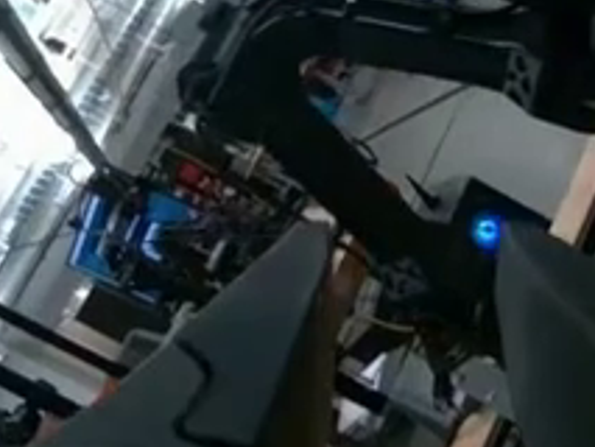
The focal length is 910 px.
point x=319, y=182 depth from viewpoint: 0.7 m.
viewer distance to point x=389, y=409: 3.3 m.
closer one (point x=487, y=157, point x=54, y=26): Point x=487, y=157.
point x=493, y=196 camera range: 2.7 m.
which farther point x=311, y=400 vs point x=358, y=423: Point x=358, y=423.
point x=493, y=196 → point x=389, y=409 length: 1.0 m.
